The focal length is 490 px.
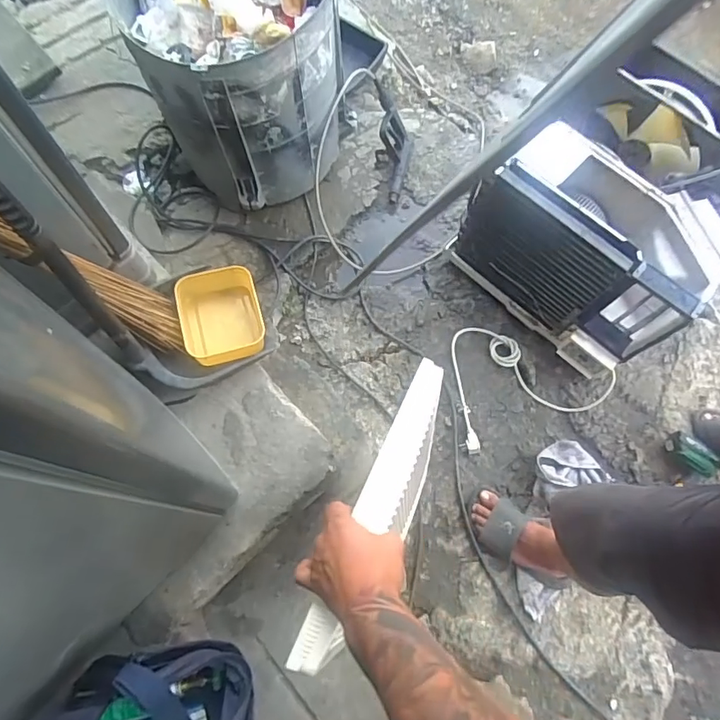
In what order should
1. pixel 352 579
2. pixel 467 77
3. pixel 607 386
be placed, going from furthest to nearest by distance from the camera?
1. pixel 467 77
2. pixel 607 386
3. pixel 352 579

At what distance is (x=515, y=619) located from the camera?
3.502ft

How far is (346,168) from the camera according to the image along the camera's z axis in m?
1.432

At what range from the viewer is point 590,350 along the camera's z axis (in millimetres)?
1178

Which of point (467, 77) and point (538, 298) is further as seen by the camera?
point (467, 77)

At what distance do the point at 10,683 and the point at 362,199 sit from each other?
1257 mm

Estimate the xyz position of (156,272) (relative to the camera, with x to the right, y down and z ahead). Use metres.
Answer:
(-0.454, -0.195, 1.089)

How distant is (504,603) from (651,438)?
1.804 ft

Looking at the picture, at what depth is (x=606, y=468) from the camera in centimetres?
119.3

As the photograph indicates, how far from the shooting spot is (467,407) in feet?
4.035

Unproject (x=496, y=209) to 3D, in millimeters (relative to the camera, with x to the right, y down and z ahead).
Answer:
(309, -343, 1112)

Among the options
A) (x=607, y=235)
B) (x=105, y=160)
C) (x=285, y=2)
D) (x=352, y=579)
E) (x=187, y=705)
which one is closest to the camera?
(x=352, y=579)

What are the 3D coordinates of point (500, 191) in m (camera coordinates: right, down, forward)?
(0.305, -0.366, 1.060)

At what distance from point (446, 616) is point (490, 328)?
69.8cm

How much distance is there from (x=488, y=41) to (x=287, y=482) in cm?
192.5

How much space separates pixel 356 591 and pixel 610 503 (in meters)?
0.388

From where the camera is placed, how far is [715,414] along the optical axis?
1.223 m

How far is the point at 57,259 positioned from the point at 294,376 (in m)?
0.607

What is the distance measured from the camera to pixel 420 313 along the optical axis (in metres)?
1.324

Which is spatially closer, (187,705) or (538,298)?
(187,705)

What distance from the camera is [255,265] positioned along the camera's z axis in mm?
1321

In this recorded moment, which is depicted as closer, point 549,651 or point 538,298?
point 549,651

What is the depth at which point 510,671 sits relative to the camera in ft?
3.334
